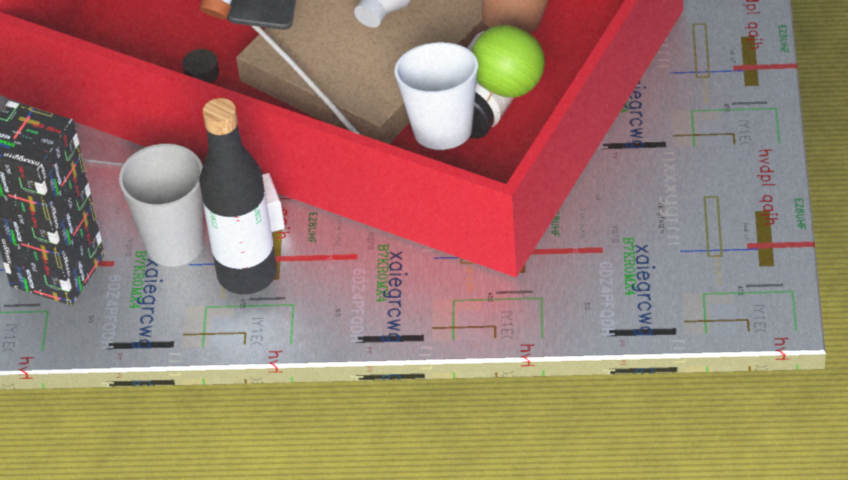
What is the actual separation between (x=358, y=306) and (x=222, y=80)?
0.340 m

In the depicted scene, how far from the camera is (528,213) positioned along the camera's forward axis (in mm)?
2669

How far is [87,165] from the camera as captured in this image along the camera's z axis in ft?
9.295

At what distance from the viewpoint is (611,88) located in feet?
9.124

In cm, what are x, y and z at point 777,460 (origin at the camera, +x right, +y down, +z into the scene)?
(44.7, 27.9, 351.5)

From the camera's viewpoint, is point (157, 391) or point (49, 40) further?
point (157, 391)

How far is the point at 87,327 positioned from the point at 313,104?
339 millimetres

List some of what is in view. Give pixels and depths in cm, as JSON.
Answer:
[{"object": "cup", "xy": [438, 93], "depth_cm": 268.1}, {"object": "bottle", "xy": [235, 206], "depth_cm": 261.0}]

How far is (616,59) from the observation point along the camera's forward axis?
9.072ft

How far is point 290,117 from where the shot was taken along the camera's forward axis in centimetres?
269.1

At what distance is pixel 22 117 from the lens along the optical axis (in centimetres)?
260.6

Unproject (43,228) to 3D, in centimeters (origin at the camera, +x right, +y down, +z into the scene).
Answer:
(-36.1, -1.1, 263.1)

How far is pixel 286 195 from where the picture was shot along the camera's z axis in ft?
9.135

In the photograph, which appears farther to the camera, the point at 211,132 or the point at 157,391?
the point at 157,391

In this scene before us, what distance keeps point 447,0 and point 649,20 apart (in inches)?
8.62

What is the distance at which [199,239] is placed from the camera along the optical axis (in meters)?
2.729

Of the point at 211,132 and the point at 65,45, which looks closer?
the point at 211,132

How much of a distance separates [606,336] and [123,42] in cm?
64.6
